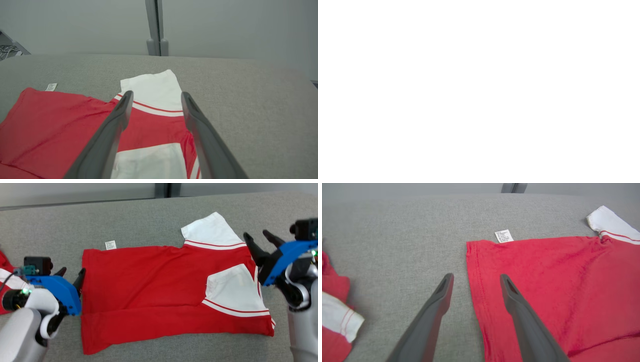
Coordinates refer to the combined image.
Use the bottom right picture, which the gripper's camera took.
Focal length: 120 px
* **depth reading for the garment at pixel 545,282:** 7 inches
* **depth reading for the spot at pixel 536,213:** 10 inches
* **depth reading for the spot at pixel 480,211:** 9 inches
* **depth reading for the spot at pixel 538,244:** 8 inches
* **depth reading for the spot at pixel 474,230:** 8 inches
